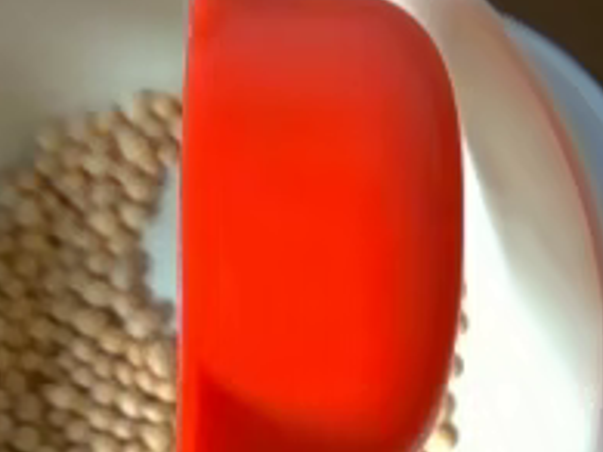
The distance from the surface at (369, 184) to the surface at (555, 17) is 166 mm.
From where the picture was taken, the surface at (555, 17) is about 257 mm away.
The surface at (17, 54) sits 204 mm from the camera.
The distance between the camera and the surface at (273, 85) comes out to 109 mm.
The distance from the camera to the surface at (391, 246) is 107 mm.
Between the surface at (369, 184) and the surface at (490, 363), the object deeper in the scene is the surface at (490, 363).
